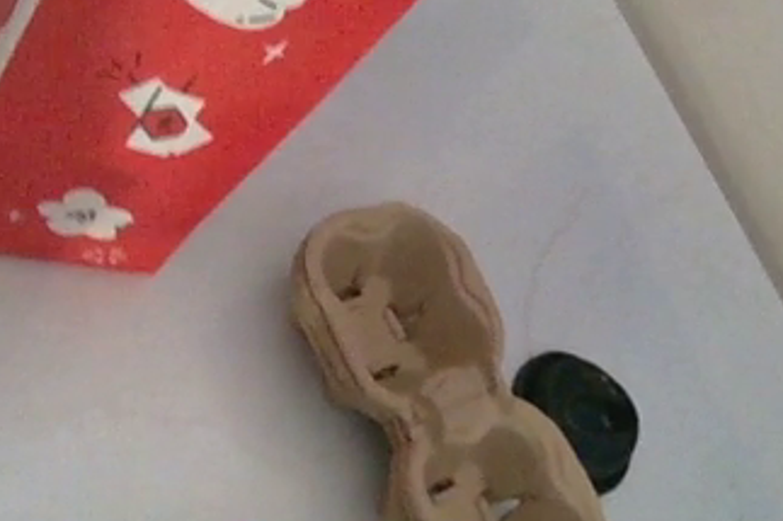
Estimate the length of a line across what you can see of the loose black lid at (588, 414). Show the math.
Actual size ≈ 8.1 cm
Edge pixels: (540, 354), (628, 463)
Size in pixels = √((628 - 540)² + (463 - 354)²) = 140 px
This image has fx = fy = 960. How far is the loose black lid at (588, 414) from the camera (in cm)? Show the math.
Distance from the camera = focal length × actual size / size in pixels = 960 × 8.1 / 140 = 55.5 cm
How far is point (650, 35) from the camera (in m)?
0.883
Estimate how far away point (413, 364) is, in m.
0.499
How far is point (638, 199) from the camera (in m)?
0.724
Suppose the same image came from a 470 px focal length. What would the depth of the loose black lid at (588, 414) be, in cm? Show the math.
Distance from the camera = focal length × actual size / size in pixels = 470 × 8.1 / 140 = 27.2 cm
